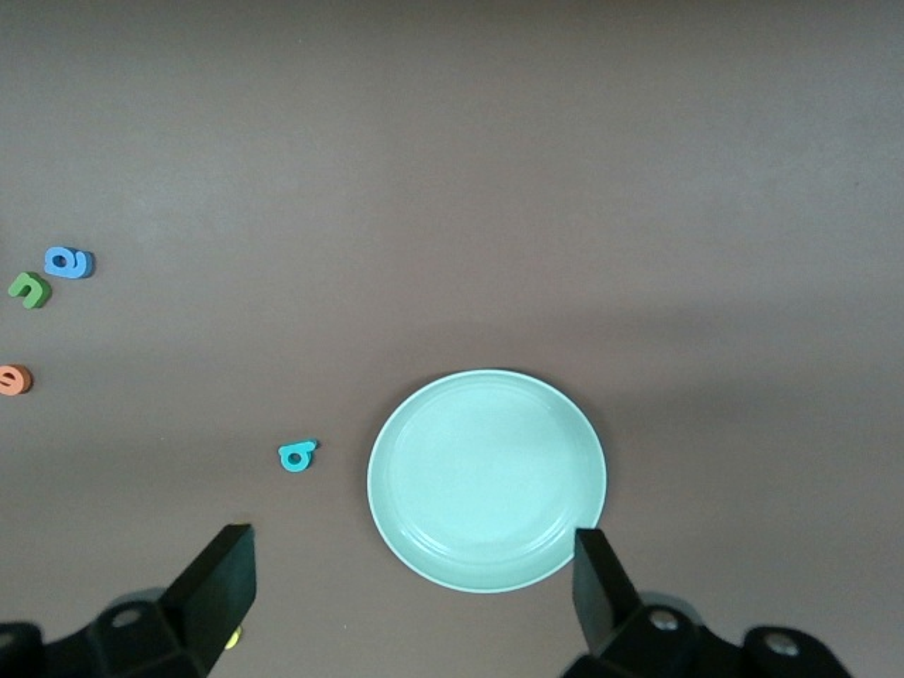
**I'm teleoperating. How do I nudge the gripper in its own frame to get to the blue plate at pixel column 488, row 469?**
Right: 4.2 centimetres / down: 8.7 centimetres / forward: 30.1 centimetres

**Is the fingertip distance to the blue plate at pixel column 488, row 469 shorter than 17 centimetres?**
Nope

